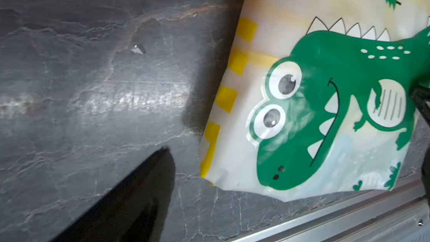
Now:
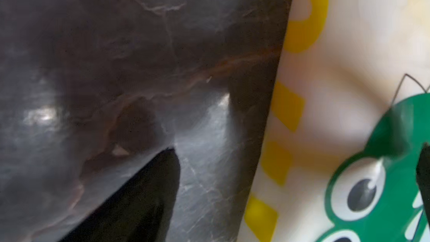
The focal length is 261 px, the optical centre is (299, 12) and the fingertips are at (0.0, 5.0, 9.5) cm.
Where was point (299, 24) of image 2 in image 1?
out of view
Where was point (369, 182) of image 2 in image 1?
[291, 77]
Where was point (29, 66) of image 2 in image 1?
out of view
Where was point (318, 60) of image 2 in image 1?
[266, 2]
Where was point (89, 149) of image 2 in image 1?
[120, 45]
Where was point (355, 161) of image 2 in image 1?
[284, 62]
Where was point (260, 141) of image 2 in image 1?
[226, 57]
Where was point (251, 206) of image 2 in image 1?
[220, 92]
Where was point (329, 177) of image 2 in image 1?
[268, 70]
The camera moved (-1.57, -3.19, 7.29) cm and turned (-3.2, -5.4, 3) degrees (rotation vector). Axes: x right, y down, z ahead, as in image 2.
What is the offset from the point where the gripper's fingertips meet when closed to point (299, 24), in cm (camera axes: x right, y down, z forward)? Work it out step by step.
In image 1: out of view, so can't triangulate
Estimated depth ≈ 9.6 cm
Right of the camera = (x − centre x) × depth / focal length = (299 − 299) × 9.6 / 261 = 0.0 cm
Down from the camera = (y − centre y) × depth / focal length = (24 − 12) × 9.6 / 261 = 0.4 cm
From the fingertips = (right, down, depth) − fingertips = (0.0, 0.4, 9.6) − (0.0, 5.0, 9.5) = (0.0, -4.6, 0.1) cm
Between the fingers? no
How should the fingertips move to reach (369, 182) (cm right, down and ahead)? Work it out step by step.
In image 1: (291, 77)
Lens distortion: small
With the camera's turn undone = (291, 77) rotated by (3.2, 5.4, -3) degrees = (319, 62)
Disparity in y = 62 − 182 = -120 px
Pixels from centre = 62 − 12 = 50 px
Depth = (focal length × move down − pixels from centre × move ahead) / disparity = (261 × (-3.19) − 50 × 7.29) / (-120) = (-832.59 − 364.5) / (-120) = -1197.09 / (-120) = 10.0 cm
Right of the camera ≈ 2.7 cm
Down from the camera ≈ 6.1 cm
From the fingertips = (right, down, depth) − fingertips = (2.7, 6.1, 10.0) − (0.0, 5.0, 9.5) = (2.7, 1.1, 0.5) cm
Between the fingers? maybe
